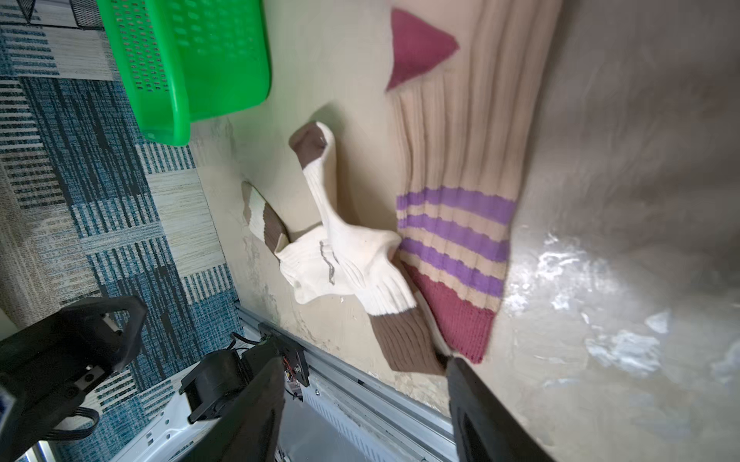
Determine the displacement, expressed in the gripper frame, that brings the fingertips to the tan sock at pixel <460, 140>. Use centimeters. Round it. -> 5 cm to the right, 6 cm up, 9 cm forward
